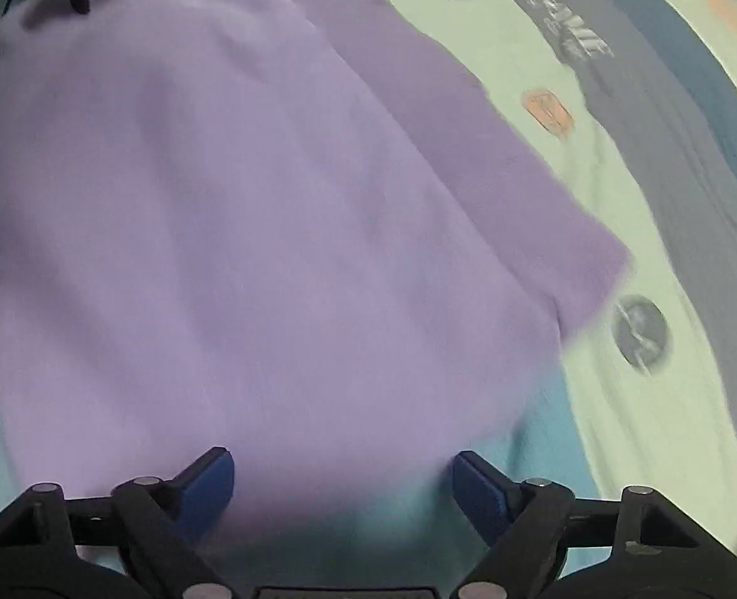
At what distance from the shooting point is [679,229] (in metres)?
0.233

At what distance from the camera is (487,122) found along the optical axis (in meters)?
0.227

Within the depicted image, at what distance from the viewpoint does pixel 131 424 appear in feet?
0.446

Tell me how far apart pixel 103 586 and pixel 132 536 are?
18mm

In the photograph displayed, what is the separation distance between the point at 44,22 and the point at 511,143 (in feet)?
1.031

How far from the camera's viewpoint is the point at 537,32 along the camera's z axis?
27.9 cm

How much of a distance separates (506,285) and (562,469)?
7.9cm

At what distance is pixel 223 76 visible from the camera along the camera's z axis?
0.208 metres

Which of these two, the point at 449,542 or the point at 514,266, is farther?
the point at 514,266

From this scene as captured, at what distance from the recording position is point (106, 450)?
0.132 metres

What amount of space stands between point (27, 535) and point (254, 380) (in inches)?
3.92

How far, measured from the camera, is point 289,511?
0.492 feet

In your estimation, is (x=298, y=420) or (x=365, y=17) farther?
(x=365, y=17)

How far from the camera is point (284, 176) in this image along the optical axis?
0.192m

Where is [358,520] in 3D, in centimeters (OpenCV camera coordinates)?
(-0.3, 8.0, 15.6)

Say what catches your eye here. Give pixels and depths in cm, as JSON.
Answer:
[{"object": "patterned bedspread", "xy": [691, 176], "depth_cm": 25.7}]

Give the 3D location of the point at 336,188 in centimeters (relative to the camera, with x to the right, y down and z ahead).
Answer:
(-1.3, -4.7, 19.3)
